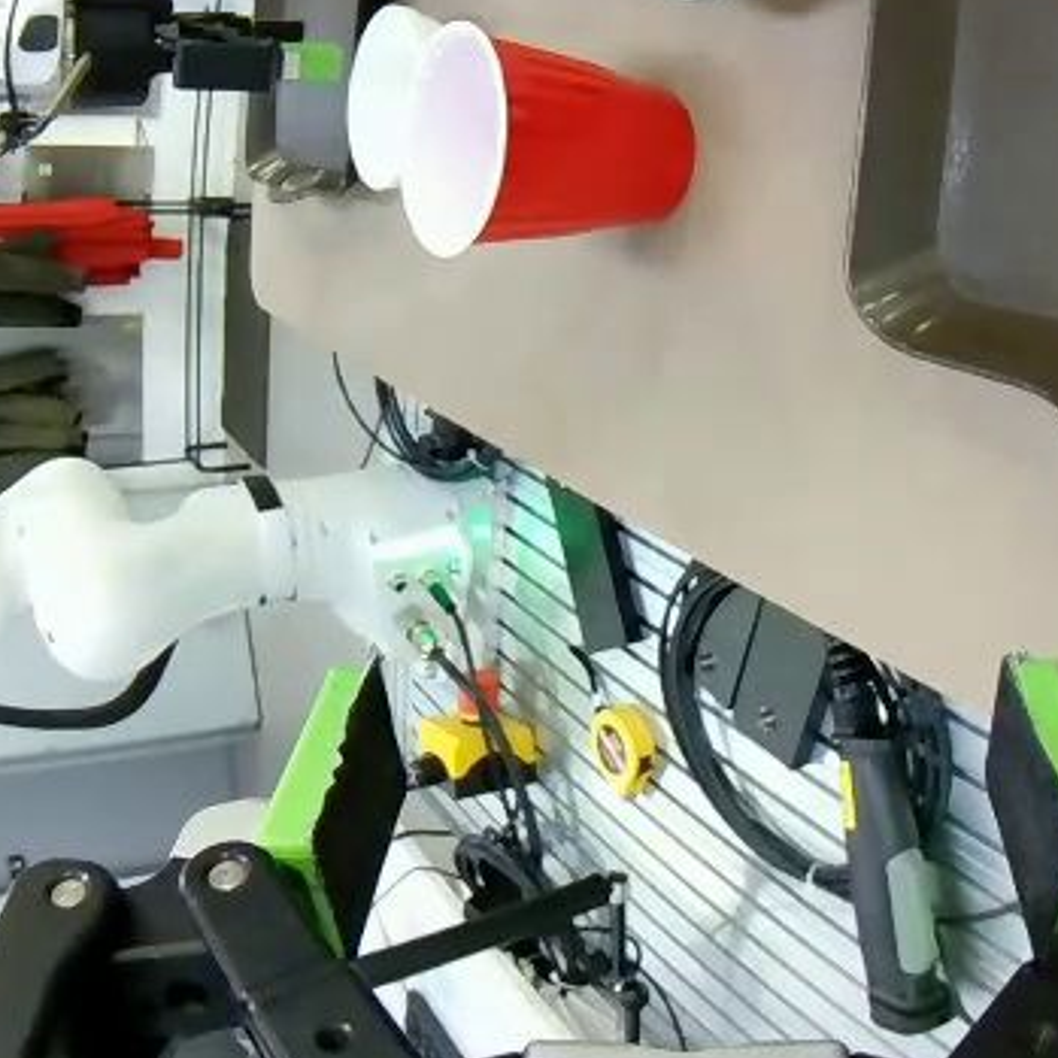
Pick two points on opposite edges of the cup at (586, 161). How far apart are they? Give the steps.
Real size ≈ 12.6 cm
Edges: (410, 132), (688, 178)
Size in pixels = √((688 - 410)² + (178 - 132)²) = 282 px
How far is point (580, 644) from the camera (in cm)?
85.2
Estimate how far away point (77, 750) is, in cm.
388.0
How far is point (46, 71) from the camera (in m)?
0.53
